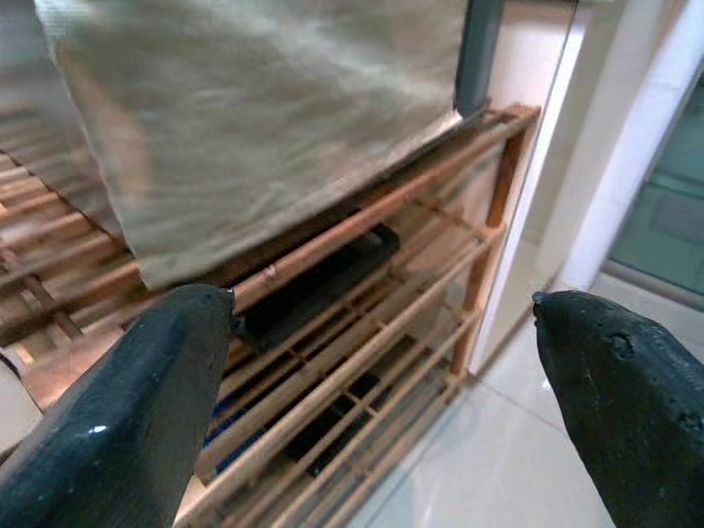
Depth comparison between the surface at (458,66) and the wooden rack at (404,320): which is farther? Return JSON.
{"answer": "wooden rack at (404,320)"}
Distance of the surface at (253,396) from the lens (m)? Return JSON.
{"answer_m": 0.428}
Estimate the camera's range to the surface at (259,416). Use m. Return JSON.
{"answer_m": 0.430}
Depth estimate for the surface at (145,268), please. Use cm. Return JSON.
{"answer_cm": 28.6}
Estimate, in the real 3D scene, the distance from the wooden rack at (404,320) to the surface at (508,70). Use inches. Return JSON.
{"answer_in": 14.0}
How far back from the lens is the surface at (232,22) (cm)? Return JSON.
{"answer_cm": 25.1}
